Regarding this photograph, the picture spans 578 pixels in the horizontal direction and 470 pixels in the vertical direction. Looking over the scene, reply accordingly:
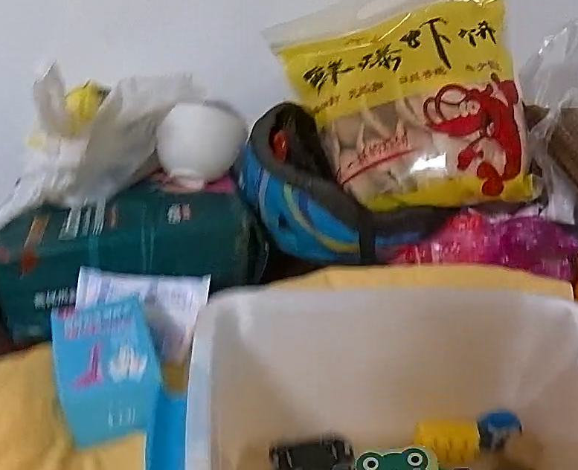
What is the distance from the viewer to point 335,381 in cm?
38.8

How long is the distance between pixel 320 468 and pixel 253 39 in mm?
479

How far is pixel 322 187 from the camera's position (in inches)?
21.29

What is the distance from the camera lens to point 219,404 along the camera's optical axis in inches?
11.90

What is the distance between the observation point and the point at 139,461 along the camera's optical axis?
38.3cm

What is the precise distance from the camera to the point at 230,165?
23.88 inches

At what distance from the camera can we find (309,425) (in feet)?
1.326

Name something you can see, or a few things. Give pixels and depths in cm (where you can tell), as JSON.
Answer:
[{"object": "blue helmet", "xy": [297, 200], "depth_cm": 55.0}, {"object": "green box", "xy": [119, 252], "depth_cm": 51.3}, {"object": "yellow block", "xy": [442, 438]}, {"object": "light blue box", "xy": [104, 371], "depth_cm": 39.3}, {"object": "black toy car", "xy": [305, 456], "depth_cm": 38.5}, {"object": "white bin", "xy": [387, 304], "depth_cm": 36.2}]

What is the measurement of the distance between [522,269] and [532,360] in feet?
0.628

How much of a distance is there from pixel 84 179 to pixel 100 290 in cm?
11.9

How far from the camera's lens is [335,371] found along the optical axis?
1.260ft

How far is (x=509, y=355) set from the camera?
0.387m

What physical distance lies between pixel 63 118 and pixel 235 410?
284mm

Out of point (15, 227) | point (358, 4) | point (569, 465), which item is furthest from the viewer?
point (358, 4)

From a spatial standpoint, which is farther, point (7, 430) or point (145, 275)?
point (145, 275)

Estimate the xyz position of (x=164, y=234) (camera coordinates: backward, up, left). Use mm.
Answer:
(-521, 3, 119)

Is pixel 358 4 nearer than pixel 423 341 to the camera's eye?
No

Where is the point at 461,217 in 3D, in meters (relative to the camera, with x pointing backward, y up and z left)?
(-0.588, 0.022, -0.187)
